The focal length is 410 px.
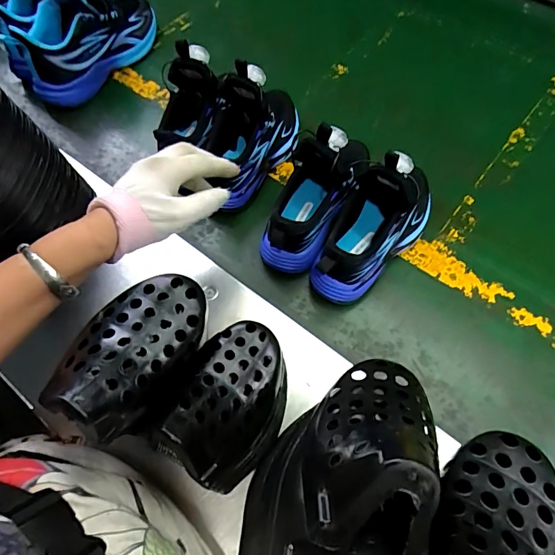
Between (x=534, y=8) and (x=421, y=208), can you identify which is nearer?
(x=421, y=208)

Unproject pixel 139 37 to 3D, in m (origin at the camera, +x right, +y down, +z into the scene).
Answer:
(-0.229, -0.397, 0.685)

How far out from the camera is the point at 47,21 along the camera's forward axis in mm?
657

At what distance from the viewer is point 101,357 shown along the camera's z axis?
272 mm

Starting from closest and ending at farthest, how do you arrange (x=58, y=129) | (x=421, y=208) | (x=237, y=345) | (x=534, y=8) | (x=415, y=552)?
(x=415, y=552) → (x=237, y=345) → (x=421, y=208) → (x=58, y=129) → (x=534, y=8)

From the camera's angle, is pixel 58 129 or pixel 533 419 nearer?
pixel 533 419

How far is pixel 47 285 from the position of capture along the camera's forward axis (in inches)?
12.84

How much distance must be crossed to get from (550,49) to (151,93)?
69.1 cm

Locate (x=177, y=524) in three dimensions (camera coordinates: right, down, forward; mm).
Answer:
(-81, 200, 336)

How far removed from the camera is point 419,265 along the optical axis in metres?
0.507

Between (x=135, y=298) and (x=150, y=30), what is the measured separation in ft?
1.943

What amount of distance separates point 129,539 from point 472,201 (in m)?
0.529

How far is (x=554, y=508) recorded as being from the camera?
0.799 ft

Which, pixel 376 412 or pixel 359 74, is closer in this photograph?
pixel 376 412

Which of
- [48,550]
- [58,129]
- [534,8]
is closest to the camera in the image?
[48,550]

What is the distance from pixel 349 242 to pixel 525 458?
28.9cm

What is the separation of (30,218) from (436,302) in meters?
0.457

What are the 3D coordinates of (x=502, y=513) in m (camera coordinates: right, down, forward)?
(0.128, 0.134, 0.235)

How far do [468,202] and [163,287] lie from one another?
42.7 centimetres

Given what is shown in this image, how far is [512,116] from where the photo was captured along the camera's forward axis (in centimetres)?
61.7

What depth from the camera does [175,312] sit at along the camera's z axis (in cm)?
30.5

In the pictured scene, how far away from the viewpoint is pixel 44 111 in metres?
0.644

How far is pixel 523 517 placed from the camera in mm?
236
